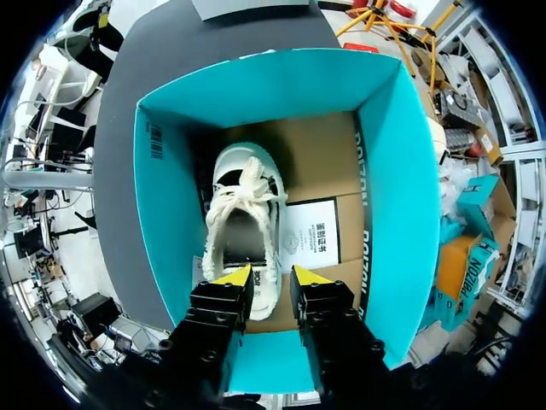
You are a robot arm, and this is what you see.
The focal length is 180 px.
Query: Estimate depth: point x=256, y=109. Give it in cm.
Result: ~22.4 cm
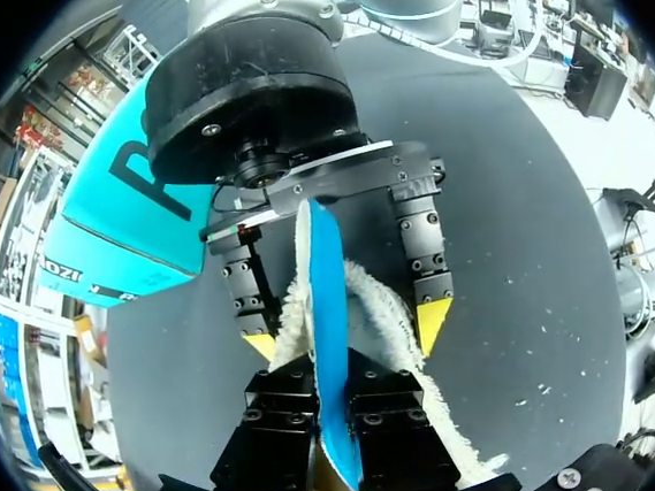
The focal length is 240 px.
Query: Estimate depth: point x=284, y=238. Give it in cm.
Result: ~19.8 cm
